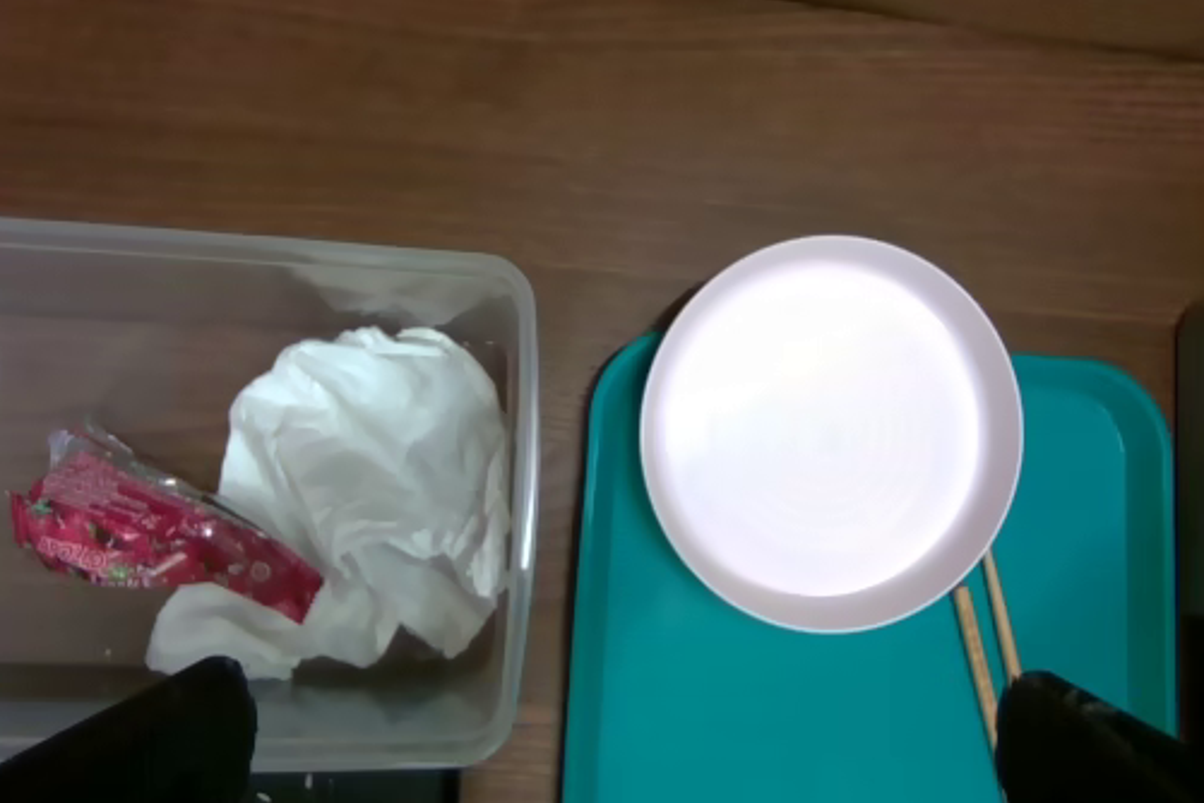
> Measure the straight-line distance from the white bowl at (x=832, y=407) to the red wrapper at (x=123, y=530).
32.5 centimeters
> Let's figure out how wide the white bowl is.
18.5 centimeters
